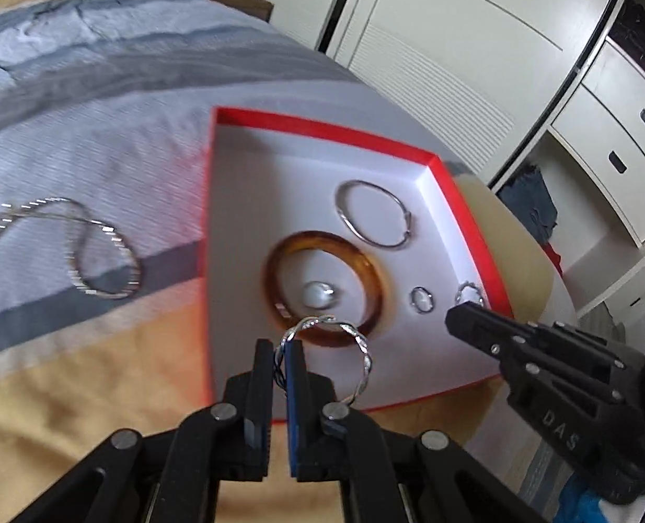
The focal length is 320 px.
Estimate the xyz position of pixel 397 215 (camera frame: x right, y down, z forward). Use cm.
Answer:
(6.4, -3.8, 26.5)

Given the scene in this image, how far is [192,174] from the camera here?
0.206 m

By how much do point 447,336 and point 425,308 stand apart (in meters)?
0.026

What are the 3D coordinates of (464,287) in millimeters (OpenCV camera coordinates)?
(115, 20, 239)

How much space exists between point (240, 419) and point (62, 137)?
25.2cm

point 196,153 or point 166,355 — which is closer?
point 166,355

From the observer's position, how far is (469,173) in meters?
0.398

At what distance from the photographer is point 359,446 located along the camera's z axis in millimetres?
62

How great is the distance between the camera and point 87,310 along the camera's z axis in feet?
0.426

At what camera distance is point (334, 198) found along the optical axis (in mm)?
244

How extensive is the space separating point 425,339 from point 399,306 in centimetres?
2.9

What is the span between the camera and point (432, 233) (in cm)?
27.3

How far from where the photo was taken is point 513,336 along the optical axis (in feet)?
0.458

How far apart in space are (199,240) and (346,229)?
10.4 cm

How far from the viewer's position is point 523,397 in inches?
3.69

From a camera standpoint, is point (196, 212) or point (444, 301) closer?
point (196, 212)

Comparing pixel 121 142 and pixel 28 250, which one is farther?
pixel 121 142
